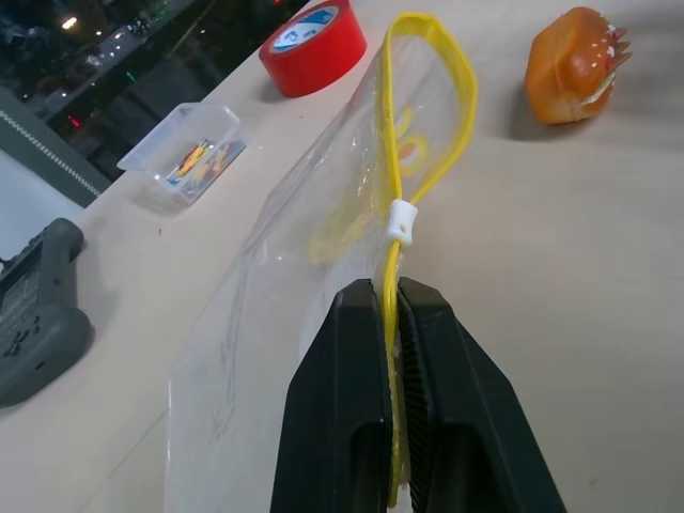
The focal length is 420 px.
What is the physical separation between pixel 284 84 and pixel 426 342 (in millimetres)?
421

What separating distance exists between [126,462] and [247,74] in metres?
0.487

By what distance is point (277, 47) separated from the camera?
43.5cm

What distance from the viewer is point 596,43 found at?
21.0cm

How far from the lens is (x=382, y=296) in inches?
3.35

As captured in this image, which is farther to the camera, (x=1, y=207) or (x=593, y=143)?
(x=1, y=207)

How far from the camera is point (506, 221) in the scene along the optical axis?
0.681 ft

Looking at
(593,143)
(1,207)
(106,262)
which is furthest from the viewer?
(1,207)

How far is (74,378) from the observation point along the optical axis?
0.302m

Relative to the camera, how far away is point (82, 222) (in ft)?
1.619

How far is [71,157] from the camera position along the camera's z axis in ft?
2.145

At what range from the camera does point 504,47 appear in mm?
305

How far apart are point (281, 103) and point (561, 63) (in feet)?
0.984

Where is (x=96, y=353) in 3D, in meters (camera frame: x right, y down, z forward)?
(-0.182, 0.068, 0.309)

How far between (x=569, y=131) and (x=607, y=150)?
2.6 centimetres

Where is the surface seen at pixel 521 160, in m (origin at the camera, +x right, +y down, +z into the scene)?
(0.097, -0.055, 0.229)

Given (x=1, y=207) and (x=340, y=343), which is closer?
(x=340, y=343)

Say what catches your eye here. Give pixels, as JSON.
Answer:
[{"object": "clear plastic bag", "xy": [322, 202]}]
